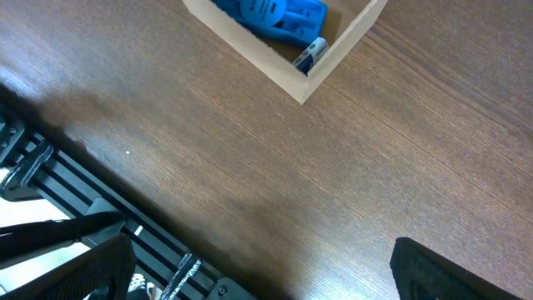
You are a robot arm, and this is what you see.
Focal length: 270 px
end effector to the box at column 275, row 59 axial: 0.203 m
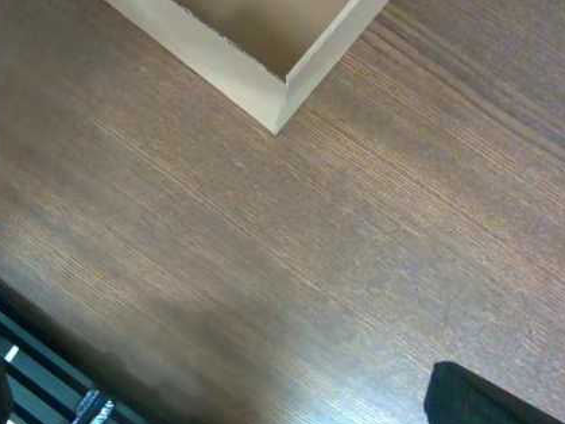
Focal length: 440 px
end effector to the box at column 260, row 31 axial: 0.298 m
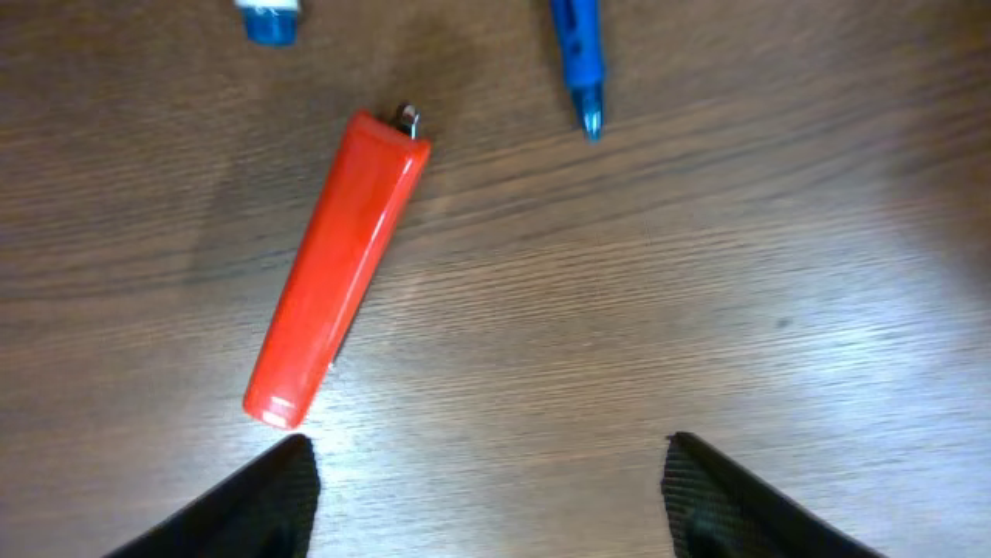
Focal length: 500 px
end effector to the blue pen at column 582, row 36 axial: 0.080 m
